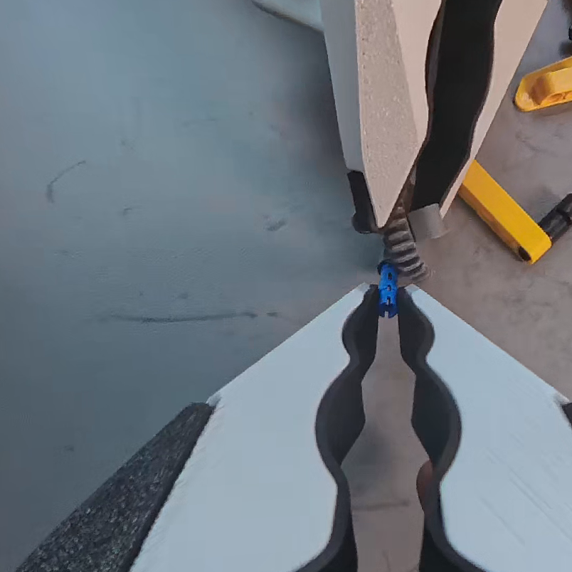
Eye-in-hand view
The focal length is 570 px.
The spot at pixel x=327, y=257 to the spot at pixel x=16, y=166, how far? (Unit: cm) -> About 9.1 cm apart.
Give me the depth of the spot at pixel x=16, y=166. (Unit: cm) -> The spot at pixel x=16, y=166 sits about 18.4 cm away.
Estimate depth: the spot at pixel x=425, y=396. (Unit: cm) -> 10.1 cm or so.
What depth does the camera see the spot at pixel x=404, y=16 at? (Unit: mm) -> Maybe 117 mm.
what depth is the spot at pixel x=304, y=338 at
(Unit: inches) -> Around 4.4 in.
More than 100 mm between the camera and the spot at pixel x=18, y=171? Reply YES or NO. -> YES
